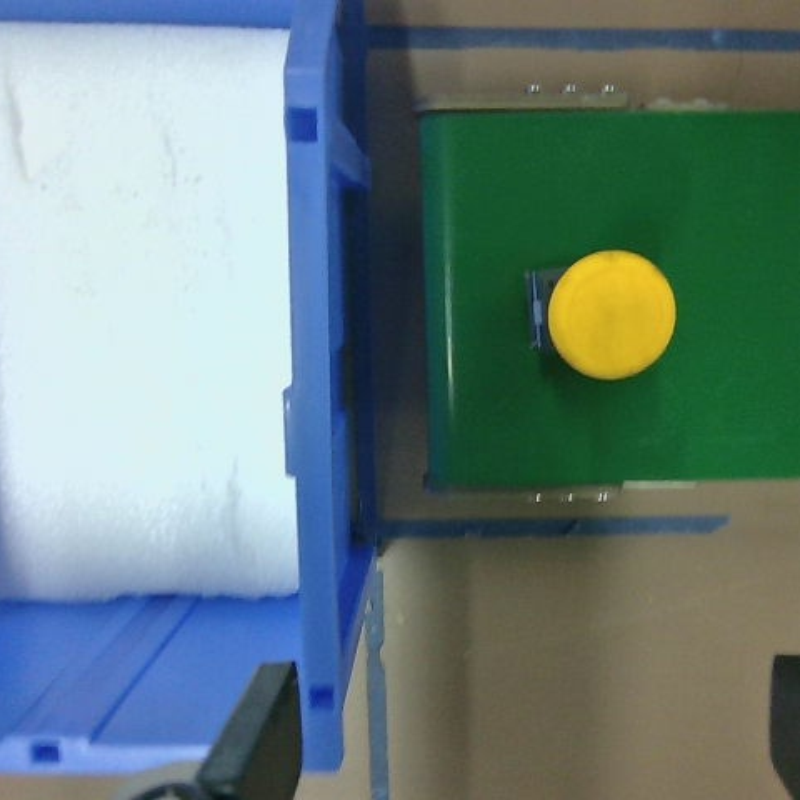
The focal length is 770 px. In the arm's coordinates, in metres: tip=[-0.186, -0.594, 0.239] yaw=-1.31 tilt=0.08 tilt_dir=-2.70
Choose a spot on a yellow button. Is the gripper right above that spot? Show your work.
Yellow button: at (610, 304)
Spot straight below the gripper: (494, 474)
Error right in the picture: about 0.039 m
Error up in the picture: about 0.070 m
Picture right, in the arm's axes = (cos(yaw), sin(yaw)) = (cos(-1.31), sin(-1.31)) = (0.258, -0.966)
Picture up, in the arm's axes = (-sin(yaw), cos(yaw)) = (0.966, 0.258)
Move = error right * picture right + error up * picture up = 0.039 * (0.258, -0.966) + 0.070 * (0.966, 0.258) = (0.078, -0.020) m
Target = tip + move = (-0.186, -0.594) + (0.078, -0.020) = (-0.108, -0.614) m
Length of the move = sqrt(0.078^2 + (-0.020)^2) = 0.081 m
Lined up (within 0.02 m)? 0.081 >= 0.02, so no
